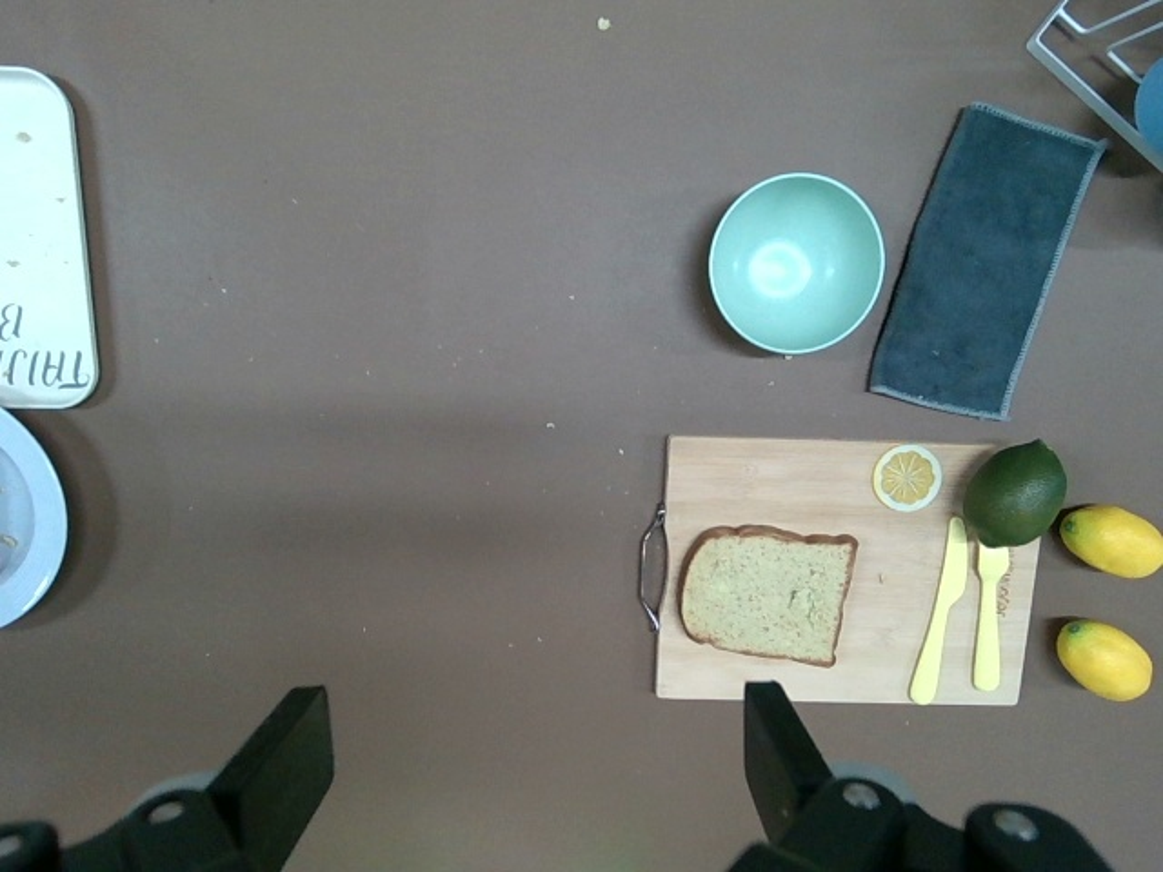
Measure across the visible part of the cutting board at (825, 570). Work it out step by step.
Actual size: about 23.5 cm
Edges: (668, 566), (939, 574)
Apparent size = sqrt((939 - 668)^2 + (574 - 566)^2) = 271 px
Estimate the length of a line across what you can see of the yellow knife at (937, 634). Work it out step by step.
Actual size: about 16.7 cm
Edges: (921, 704), (964, 524)
Apparent size = sqrt((964 - 921)^2 + (704 - 524)^2) = 185 px
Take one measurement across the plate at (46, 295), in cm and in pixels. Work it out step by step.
Actual size: about 26.0 cm
Edges: (49, 79), (49, 407)
Apparent size = 407 - 79 = 328 px
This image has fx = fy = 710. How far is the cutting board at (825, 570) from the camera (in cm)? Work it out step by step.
Distance = focal length * actual size / apparent size = 710 * 23.5 / 271 = 61.6 cm
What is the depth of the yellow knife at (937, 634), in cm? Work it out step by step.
Distance = focal length * actual size / apparent size = 710 * 16.7 / 185 = 64.1 cm
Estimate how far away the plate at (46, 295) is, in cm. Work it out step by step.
Distance = focal length * actual size / apparent size = 710 * 26.0 / 328 = 56.3 cm
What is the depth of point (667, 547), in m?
0.604
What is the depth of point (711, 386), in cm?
59.3
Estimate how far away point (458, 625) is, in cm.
62.3
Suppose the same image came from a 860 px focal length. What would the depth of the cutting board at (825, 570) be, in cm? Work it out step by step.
Distance = focal length * actual size / apparent size = 860 * 23.5 / 271 = 74.6 cm
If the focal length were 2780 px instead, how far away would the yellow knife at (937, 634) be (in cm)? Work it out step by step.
Distance = focal length * actual size / apparent size = 2780 * 16.7 / 185 = 251.0 cm
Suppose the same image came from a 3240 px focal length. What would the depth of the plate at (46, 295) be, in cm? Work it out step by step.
Distance = focal length * actual size / apparent size = 3240 * 26.0 / 328 = 256.8 cm
